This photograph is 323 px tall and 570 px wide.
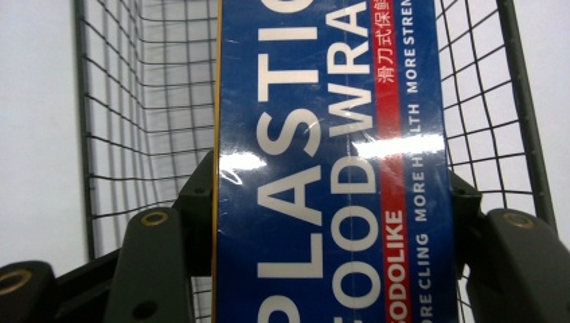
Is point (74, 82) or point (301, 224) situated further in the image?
point (74, 82)

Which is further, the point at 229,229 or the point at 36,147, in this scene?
the point at 36,147

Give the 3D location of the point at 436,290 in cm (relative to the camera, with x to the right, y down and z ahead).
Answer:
(3.4, 2.9, 6.6)

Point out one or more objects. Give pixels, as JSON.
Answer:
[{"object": "wire basket", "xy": [128, 135]}]

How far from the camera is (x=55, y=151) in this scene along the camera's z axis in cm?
17.4

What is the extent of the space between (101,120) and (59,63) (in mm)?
46

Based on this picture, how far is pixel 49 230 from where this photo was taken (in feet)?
0.557

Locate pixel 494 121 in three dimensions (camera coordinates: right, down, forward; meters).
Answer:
(0.134, -0.026, 0.186)

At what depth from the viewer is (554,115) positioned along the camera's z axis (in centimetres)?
18.9

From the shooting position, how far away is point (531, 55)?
0.191m

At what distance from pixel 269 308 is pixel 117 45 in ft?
0.586

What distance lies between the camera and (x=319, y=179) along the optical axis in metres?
0.072

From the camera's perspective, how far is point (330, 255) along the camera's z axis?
0.225 feet

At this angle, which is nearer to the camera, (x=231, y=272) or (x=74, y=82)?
(x=231, y=272)

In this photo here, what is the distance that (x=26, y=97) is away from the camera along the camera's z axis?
6.90 inches

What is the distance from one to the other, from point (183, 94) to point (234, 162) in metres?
0.120

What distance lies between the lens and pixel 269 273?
2.71 inches

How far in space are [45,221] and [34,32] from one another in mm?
115
